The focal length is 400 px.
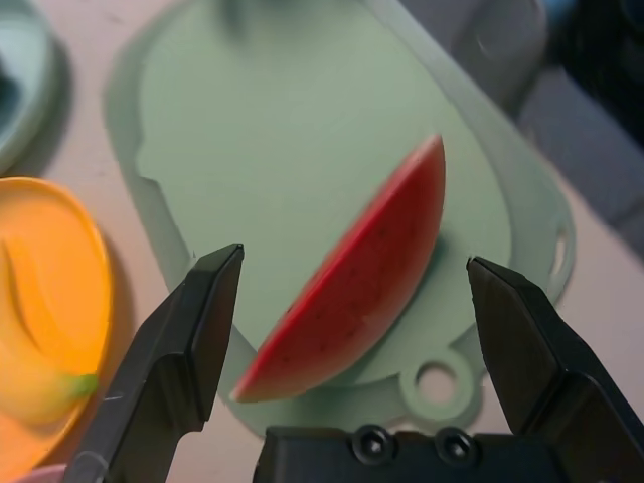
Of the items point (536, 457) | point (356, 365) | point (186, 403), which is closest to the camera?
point (536, 457)

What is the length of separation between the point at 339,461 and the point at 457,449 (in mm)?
19

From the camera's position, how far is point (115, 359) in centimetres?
24.1

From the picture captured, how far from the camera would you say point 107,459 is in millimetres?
60

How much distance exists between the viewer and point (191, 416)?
3.48 inches

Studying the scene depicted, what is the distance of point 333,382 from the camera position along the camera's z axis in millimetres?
206

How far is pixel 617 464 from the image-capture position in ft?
0.225

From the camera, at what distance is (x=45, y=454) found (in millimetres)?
231

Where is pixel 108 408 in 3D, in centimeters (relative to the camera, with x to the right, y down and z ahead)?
(-3.7, 2.8, 6.8)

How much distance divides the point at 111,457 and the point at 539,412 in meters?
0.082

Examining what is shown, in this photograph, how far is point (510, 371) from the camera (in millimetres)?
97

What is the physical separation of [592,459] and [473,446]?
0.032 metres

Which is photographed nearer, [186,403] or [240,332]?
[186,403]

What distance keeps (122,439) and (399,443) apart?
44 mm

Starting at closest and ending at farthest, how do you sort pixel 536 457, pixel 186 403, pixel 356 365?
pixel 536 457, pixel 186 403, pixel 356 365

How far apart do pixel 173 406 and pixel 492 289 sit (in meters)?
0.085

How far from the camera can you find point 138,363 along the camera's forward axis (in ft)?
0.249

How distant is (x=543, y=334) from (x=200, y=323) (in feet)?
0.244

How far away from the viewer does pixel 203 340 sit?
0.285 ft

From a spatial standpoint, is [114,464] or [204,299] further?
[204,299]

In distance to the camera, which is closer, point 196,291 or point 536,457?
point 536,457

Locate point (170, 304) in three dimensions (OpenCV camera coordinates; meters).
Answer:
(-0.035, 0.014, 0.091)

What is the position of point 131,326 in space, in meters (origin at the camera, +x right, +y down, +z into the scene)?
(-0.119, 0.052, 0.247)
